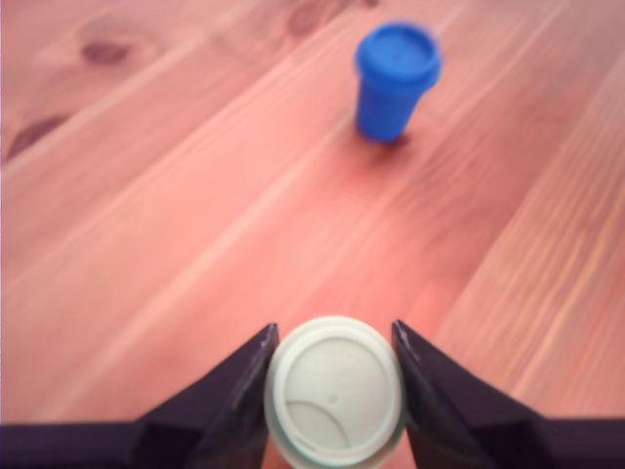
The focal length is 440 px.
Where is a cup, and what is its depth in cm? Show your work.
Pixel: (397, 58)
Opposite edges: (398, 22), (398, 136)
Apparent span = 136 - 22 = 114 px
True span ≈ 4.9 cm
Distance from the camera = focal length × true span / apparent span = 440 × 4.9 / 114 = 18.9 cm
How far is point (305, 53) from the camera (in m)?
0.237
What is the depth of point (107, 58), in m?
0.225
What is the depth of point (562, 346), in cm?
17.4
